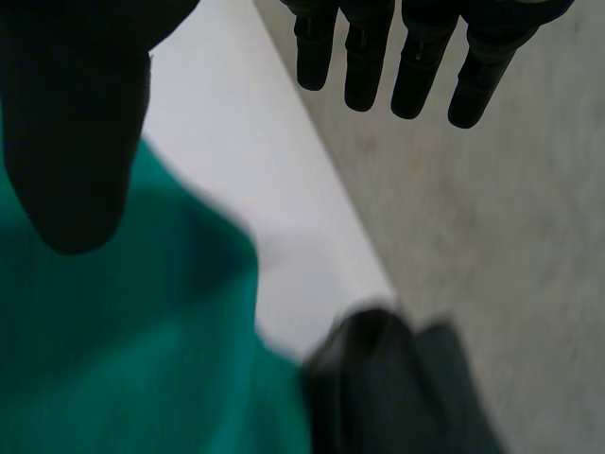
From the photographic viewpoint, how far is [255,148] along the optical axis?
41.9cm

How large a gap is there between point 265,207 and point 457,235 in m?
0.366

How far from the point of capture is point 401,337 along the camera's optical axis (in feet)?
0.819

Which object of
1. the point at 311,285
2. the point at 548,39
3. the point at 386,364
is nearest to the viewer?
the point at 386,364

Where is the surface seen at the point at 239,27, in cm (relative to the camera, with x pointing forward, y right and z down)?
(55.3, -8.9, -29.3)

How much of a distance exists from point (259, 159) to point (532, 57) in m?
0.431

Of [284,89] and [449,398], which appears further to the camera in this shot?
[284,89]

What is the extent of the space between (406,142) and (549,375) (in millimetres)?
429

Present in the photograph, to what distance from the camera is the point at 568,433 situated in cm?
56.9

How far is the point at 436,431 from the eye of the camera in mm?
209

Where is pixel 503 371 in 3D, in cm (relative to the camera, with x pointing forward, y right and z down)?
(59.7, 33.0, 23.8)

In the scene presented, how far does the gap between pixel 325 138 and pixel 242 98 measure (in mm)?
252

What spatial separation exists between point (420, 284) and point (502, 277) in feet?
0.414

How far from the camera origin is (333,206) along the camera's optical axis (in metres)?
0.567

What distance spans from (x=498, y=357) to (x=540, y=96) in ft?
1.333

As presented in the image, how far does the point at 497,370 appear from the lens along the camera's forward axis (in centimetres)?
60.0

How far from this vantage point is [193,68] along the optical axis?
376mm

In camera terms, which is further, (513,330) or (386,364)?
(513,330)

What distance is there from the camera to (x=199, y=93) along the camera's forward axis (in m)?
0.366

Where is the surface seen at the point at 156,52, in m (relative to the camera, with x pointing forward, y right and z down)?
(0.331, -0.128, -0.153)

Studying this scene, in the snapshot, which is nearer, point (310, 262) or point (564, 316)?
point (310, 262)

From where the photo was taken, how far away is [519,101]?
0.544 m

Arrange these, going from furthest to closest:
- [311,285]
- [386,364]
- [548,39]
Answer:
[548,39] > [311,285] > [386,364]
